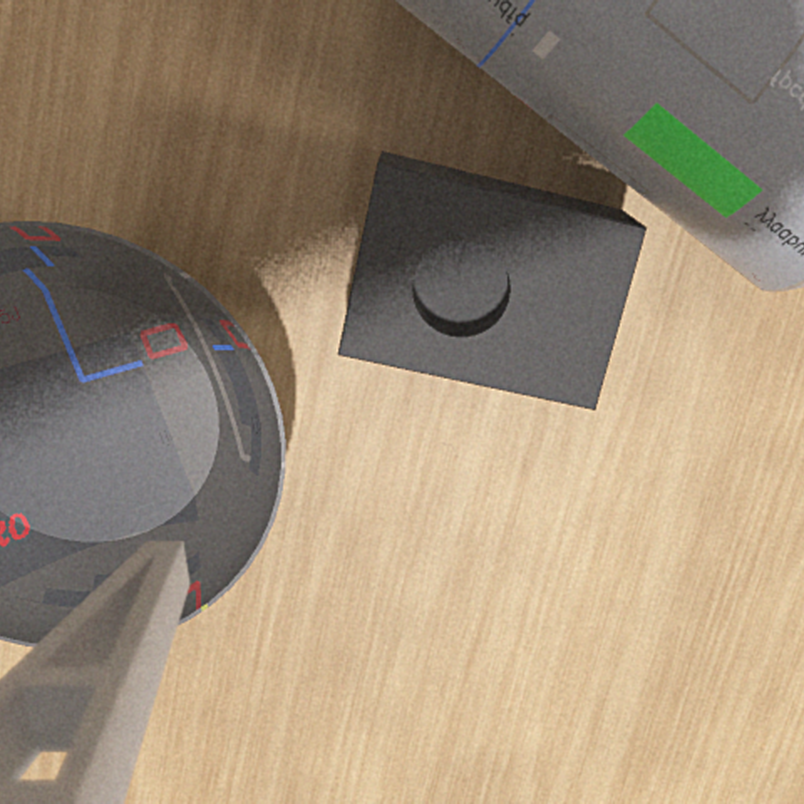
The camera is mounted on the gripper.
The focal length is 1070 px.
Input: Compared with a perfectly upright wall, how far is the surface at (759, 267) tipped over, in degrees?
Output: 24°
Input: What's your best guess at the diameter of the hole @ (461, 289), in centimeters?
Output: 2 cm
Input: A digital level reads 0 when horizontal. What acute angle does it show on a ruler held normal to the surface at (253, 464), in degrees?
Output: 42°
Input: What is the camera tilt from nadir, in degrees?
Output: 18°
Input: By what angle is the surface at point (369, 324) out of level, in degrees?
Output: 0°
